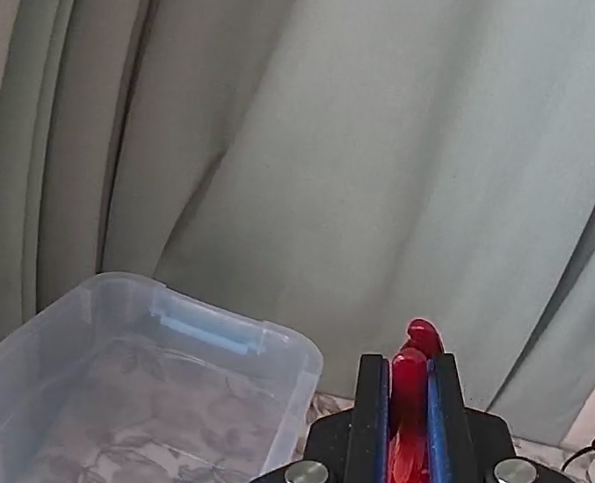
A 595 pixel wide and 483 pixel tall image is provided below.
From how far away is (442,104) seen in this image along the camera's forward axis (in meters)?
0.470

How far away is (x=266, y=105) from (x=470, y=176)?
0.670ft

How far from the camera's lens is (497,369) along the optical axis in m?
0.550

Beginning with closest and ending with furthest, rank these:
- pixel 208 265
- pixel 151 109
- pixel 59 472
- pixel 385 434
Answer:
pixel 385 434
pixel 59 472
pixel 151 109
pixel 208 265

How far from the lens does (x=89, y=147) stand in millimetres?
500

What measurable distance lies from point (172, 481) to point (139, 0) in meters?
0.441

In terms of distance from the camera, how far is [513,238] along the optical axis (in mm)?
479

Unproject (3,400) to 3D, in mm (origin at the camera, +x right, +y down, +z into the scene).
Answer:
(-209, 108, 323)

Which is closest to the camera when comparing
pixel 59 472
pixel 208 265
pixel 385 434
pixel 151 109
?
pixel 385 434

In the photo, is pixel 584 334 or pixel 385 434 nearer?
pixel 385 434

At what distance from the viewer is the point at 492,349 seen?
21.20 inches

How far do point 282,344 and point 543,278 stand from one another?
0.865 feet

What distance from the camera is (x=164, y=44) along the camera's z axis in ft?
1.595

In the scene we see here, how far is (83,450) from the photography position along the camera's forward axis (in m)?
0.462

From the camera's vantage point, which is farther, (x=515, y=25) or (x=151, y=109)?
(x=151, y=109)

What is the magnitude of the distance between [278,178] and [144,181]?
147 mm

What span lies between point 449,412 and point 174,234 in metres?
0.507

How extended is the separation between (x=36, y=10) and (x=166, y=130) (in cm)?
19.8

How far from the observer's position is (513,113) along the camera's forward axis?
17.94 inches

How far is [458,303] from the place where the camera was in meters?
0.523

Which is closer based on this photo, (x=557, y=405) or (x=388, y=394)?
(x=388, y=394)

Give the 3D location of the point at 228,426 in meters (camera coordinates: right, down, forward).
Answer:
(-0.075, 0.187, 0.526)

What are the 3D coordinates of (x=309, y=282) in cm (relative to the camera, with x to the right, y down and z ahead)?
(1.2, 4.2, 55.4)
